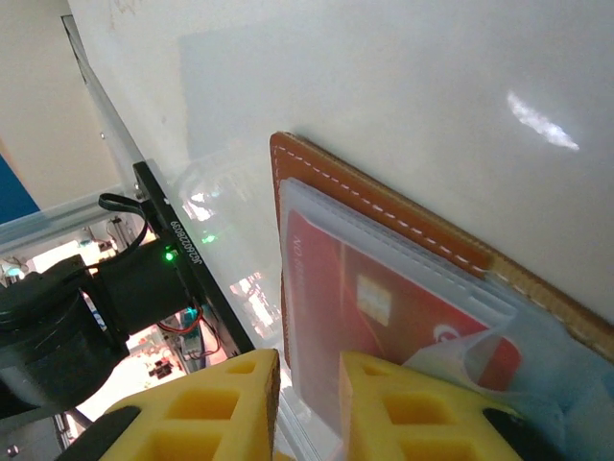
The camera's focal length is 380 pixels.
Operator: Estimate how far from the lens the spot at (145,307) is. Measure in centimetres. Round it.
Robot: 28 cm.
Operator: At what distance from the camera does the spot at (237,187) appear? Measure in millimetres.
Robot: 149 mm.
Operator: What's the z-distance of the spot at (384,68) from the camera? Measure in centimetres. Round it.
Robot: 6 cm.
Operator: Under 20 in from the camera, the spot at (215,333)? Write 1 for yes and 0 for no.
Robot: 1
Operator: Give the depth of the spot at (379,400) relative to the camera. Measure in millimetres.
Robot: 67 mm.
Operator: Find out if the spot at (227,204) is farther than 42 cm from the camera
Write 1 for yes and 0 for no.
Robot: 0
